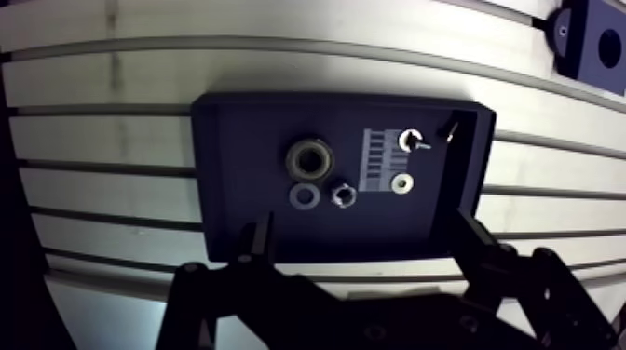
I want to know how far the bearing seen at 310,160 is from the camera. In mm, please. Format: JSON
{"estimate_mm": 258}
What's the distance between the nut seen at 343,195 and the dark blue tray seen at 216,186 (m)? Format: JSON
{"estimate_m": 0.094}
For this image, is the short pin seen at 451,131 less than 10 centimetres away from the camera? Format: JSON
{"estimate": false}
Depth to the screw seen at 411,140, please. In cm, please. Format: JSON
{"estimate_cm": 25.2}
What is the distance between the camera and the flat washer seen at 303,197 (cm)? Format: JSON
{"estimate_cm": 27.3}
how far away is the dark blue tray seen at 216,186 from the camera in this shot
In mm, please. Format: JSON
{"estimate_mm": 259}
